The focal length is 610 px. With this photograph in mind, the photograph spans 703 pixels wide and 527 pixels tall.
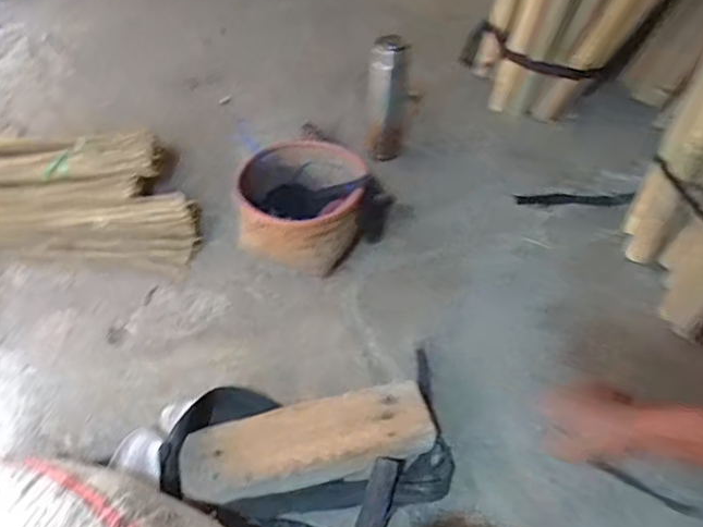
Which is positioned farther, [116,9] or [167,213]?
[116,9]

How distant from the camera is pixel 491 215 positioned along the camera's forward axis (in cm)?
110.3

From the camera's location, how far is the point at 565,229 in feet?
3.602

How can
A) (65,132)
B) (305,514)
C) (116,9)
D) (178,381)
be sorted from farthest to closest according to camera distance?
1. (116,9)
2. (65,132)
3. (178,381)
4. (305,514)

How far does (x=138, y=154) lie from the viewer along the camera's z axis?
105.1 centimetres

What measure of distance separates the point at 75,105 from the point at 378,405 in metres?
1.086

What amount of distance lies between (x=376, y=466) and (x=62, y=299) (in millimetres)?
604

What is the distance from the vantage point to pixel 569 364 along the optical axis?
894 mm

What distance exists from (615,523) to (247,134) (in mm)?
911

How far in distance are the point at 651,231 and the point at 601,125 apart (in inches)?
17.81

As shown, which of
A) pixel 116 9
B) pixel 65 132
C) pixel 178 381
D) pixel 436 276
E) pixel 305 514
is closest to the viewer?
pixel 305 514

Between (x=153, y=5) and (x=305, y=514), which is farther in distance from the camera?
(x=153, y=5)

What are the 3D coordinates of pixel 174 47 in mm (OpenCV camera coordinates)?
(-481, -590, 1626)

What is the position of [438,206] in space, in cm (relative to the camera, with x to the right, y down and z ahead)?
(15.1, -10.1, 110.7)

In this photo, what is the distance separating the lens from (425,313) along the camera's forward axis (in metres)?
0.940

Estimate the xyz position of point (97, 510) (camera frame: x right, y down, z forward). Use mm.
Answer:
(-248, 242, 575)

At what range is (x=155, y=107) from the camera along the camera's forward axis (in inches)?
55.01

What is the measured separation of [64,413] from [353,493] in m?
0.406

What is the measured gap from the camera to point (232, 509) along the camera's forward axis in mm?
688

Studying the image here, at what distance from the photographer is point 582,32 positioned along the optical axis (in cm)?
117.9

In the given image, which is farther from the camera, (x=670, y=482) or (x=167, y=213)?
(x=167, y=213)

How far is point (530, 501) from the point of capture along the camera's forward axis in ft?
2.469

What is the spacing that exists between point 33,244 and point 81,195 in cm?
12.2
